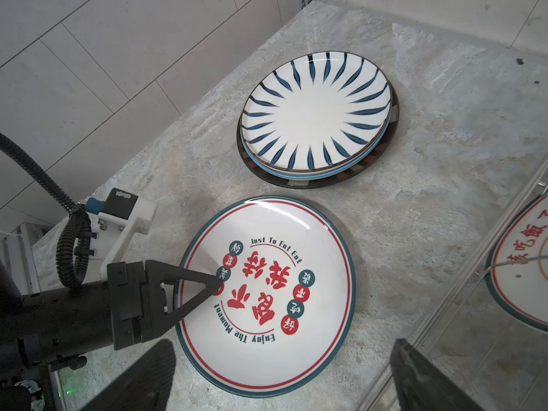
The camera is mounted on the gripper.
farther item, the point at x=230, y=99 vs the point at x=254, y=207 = the point at x=230, y=99
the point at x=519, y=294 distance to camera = 16 cm
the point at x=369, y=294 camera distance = 24 cm
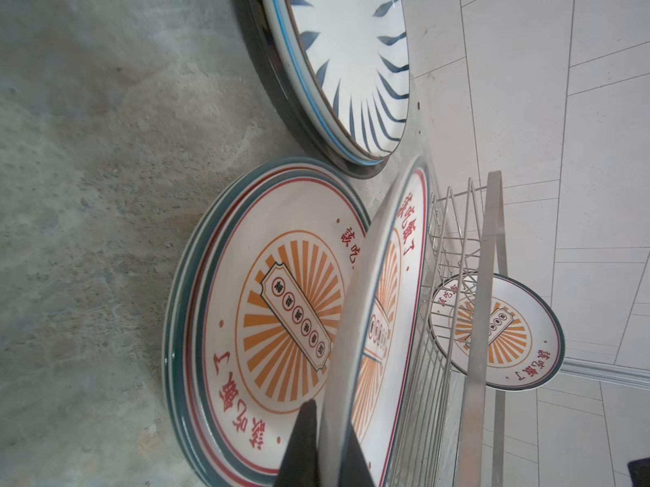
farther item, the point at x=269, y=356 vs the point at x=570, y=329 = the point at x=570, y=329
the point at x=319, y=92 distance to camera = 17 cm
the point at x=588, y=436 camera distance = 67 cm
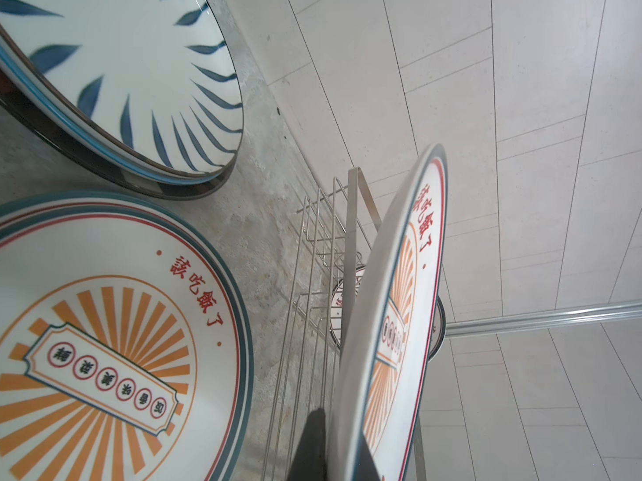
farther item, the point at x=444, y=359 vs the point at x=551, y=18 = the point at x=444, y=359
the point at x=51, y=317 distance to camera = 14 cm
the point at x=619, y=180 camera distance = 55 cm
